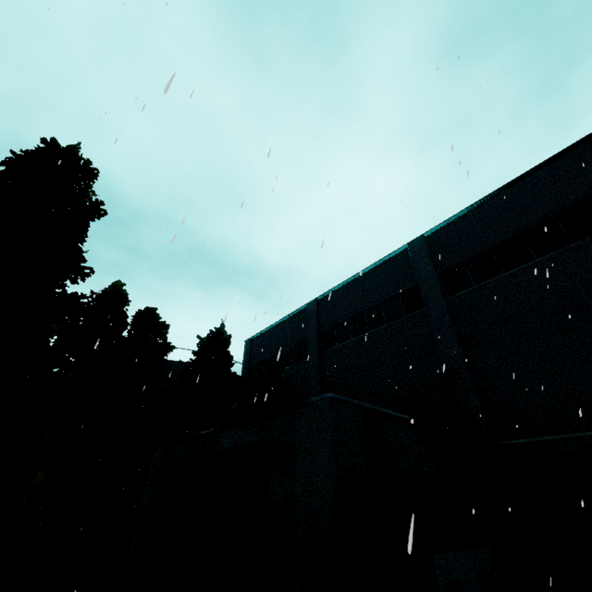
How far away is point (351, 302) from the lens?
1806 centimetres

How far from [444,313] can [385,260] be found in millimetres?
5254

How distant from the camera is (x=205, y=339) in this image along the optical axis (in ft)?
55.1

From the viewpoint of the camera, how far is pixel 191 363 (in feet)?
52.4

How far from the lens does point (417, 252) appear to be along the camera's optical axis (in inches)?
609

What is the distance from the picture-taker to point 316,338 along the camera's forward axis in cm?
1891

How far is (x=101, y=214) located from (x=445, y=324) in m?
14.0

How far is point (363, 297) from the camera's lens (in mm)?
17500

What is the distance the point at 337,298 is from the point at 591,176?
41.2ft

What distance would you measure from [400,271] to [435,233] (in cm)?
254

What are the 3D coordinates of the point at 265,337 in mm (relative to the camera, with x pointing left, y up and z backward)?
(2534, -3366, -24203)

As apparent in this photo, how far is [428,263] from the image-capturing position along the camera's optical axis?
14.7 metres

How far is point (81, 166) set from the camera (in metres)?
9.88

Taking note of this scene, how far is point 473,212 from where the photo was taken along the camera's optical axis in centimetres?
1415

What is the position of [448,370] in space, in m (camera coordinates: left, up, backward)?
(-6.16, -3.01, -11.98)

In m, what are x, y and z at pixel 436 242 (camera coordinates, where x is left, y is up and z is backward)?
(-7.14, 2.71, -15.08)
